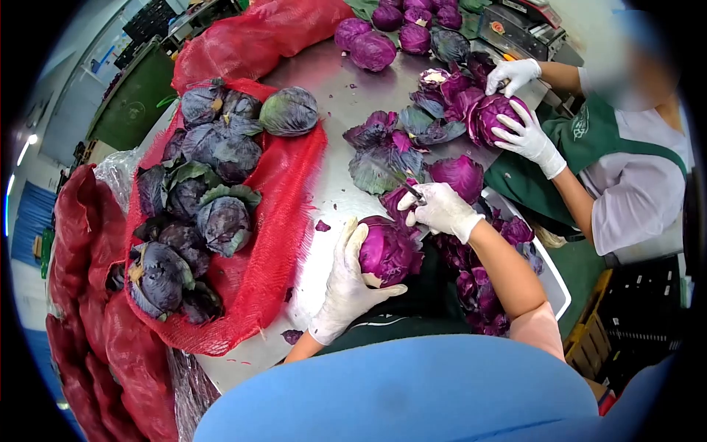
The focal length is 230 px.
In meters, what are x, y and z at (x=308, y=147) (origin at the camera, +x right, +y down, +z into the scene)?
(-0.108, -0.181, 0.506)

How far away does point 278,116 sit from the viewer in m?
0.452

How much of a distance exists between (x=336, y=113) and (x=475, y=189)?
398mm

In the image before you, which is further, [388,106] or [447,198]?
[388,106]

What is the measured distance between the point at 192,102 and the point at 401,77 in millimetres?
581

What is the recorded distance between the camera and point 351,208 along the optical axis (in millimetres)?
493

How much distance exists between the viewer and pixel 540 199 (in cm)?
47.1

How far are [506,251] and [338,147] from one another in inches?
16.96

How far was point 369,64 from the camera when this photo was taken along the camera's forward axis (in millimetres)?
521

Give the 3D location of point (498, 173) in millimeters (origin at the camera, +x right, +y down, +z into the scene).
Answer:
(403, -141, 534)

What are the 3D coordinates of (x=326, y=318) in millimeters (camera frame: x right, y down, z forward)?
(-45, 152, 339)

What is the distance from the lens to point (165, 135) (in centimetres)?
45.0

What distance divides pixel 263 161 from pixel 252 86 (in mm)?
213

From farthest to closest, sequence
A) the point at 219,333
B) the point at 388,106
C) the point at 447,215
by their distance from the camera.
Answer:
the point at 388,106 → the point at 219,333 → the point at 447,215

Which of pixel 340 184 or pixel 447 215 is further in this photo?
pixel 340 184

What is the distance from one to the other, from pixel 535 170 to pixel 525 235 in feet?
0.735

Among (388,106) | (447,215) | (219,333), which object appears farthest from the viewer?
(388,106)

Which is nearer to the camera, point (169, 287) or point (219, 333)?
point (169, 287)

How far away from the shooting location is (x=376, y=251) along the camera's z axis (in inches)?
13.38

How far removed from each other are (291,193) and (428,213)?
0.938 feet

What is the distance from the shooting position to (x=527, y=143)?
0.353m

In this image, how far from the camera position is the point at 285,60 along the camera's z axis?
65.3 centimetres

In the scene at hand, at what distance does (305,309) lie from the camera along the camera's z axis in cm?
46.0
